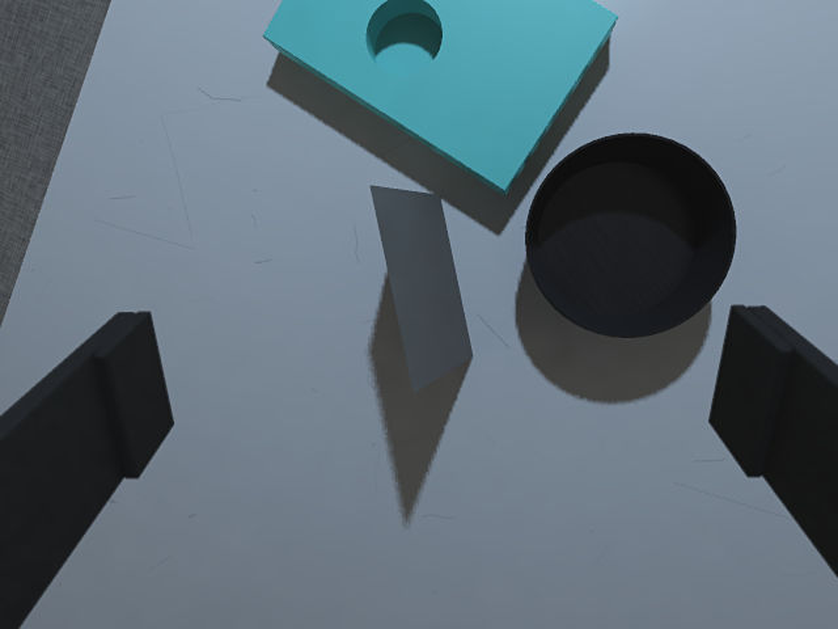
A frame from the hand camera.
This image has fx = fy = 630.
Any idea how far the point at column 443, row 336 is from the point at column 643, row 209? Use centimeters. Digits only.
12.7
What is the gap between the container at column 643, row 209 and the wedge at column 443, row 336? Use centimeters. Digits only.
4.4
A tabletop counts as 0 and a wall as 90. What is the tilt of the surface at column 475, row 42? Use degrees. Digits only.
0
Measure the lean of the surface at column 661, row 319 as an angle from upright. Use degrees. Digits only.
9
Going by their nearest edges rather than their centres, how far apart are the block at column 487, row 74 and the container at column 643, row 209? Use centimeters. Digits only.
1.6
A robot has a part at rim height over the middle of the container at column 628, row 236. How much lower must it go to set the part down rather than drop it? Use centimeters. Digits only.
3.7
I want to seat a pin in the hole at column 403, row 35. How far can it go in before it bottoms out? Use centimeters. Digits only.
2.2
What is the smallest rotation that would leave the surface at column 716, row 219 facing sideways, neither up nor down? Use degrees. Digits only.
9
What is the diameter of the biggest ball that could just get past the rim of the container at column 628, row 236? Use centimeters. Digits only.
9.4
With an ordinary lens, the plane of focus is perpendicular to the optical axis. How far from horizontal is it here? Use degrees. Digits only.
9
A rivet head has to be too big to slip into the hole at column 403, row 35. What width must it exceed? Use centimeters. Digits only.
4.0
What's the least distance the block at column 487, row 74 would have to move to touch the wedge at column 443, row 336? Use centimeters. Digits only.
1.8
